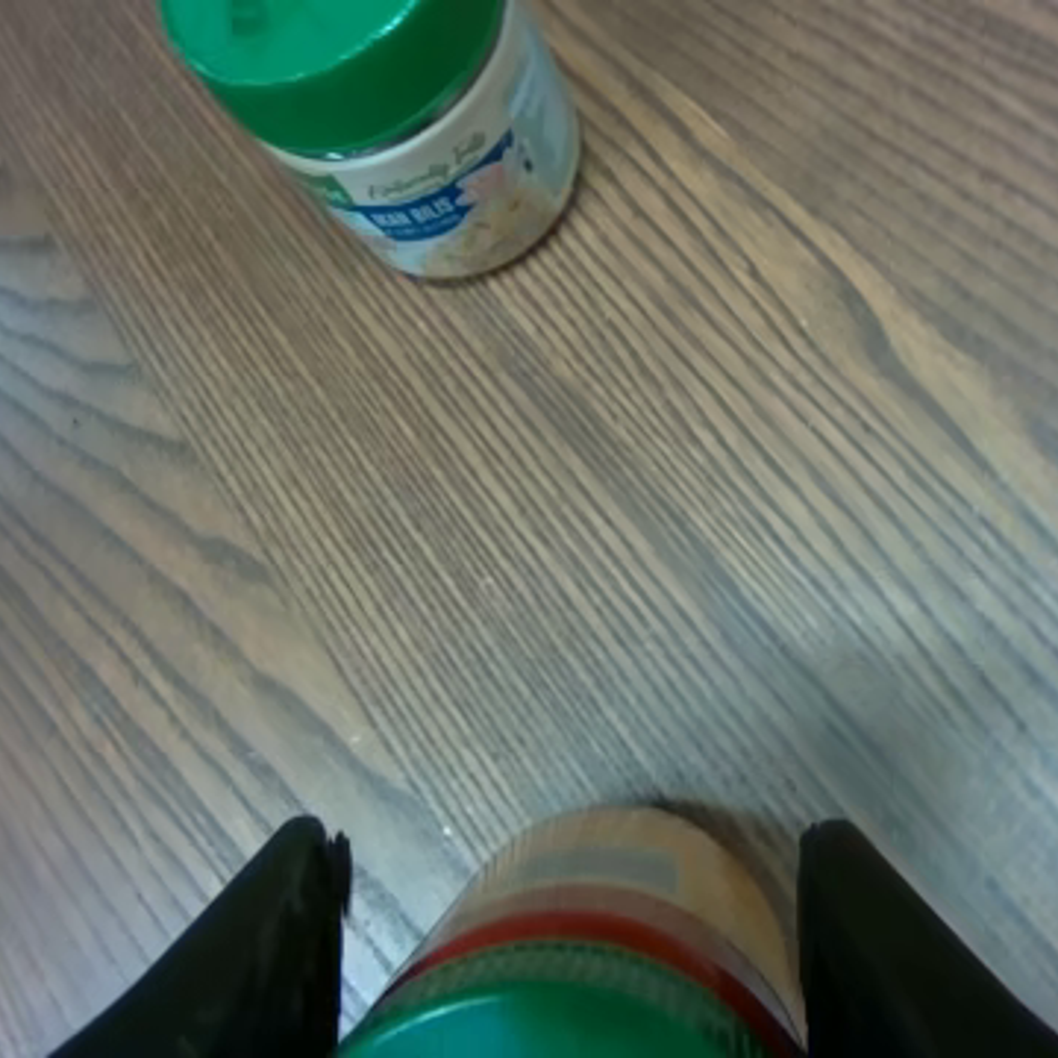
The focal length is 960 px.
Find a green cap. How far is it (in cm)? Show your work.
Pixel: (330, 74)
Endpoints: (201, 77), (471, 77)
Span in the image = 471 - 201 = 270 px
Real span: about 5.2 cm
Depth = focal length * real span / span in the image = 960 * 5.2 / 270 = 18.5 cm
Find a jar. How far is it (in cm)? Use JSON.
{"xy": [395, 92], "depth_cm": 18.4}
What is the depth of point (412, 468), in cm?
24.7
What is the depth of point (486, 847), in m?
0.22
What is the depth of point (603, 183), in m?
0.25
